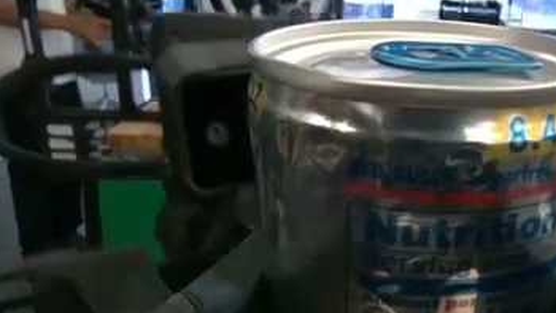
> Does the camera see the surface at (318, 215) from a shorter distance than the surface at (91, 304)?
Yep
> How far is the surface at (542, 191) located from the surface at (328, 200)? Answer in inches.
1.1 in
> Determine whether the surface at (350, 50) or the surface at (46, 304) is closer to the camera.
The surface at (350, 50)
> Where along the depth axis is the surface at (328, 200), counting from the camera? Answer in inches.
2.7 in
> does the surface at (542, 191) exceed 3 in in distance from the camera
Nope
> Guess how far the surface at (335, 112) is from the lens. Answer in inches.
2.5 in
